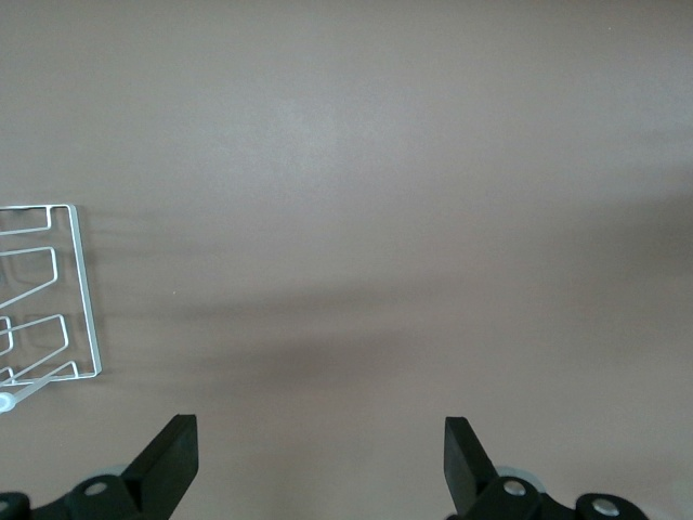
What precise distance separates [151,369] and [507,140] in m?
0.572

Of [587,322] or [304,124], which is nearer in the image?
[304,124]

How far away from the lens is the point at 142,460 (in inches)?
4.61

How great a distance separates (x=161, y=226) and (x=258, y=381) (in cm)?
24.5

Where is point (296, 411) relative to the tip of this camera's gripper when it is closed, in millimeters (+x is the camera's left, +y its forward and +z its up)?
(66, 430, -145)

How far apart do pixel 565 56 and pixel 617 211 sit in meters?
0.224

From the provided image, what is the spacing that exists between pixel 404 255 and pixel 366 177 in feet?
0.382

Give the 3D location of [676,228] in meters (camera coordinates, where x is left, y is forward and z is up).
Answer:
(-0.471, 0.600, 0.053)

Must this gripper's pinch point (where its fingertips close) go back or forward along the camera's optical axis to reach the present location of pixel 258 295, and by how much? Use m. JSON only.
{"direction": "forward", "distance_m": 0.400}

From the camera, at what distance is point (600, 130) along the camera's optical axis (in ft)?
1.863

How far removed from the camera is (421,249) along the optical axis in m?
0.573

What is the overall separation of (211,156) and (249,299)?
0.627 ft

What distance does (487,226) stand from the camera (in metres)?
0.576

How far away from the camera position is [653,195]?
0.589 meters

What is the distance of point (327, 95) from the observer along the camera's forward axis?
531 millimetres

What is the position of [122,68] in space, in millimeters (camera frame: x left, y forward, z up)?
(276, 505, 238)

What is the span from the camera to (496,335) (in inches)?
23.72

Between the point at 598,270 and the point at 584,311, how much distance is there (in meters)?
0.063

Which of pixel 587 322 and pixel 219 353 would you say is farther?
pixel 587 322

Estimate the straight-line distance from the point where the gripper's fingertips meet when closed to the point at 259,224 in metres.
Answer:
0.416

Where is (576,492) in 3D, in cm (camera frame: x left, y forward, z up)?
(-35.7, 65.6, -35.9)

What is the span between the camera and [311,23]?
1.691 feet

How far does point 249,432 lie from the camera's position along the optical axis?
0.594 meters

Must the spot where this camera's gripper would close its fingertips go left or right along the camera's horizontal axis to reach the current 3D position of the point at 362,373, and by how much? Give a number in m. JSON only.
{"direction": "right", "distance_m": 0.028}
